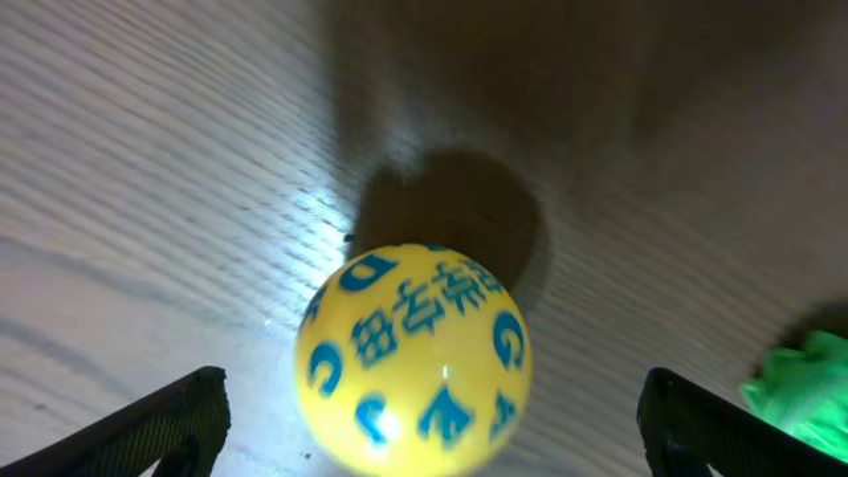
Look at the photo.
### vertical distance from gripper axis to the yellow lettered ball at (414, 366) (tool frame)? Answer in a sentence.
You need 0.7 cm up.

